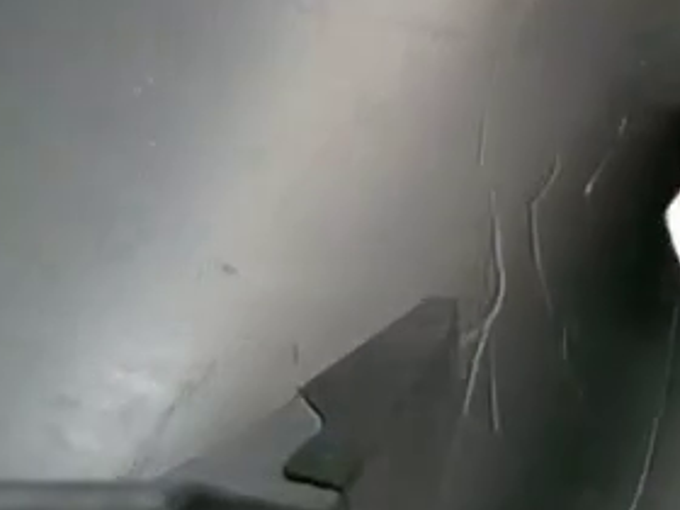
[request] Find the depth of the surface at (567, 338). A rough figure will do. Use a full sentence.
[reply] The camera is separated from the surface at (567, 338) by 12cm.
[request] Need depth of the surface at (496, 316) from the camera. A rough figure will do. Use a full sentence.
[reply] The surface at (496, 316) has a depth from the camera of 12cm.
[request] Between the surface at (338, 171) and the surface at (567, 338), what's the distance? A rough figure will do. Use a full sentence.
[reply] The surface at (338, 171) and the surface at (567, 338) sit about 4cm from each other.
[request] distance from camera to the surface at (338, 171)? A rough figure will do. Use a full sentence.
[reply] From where the picture was taken, the surface at (338, 171) is about 13cm away.
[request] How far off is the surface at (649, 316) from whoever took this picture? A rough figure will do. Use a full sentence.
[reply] Relative to the camera, the surface at (649, 316) sits at a depth of 13cm.
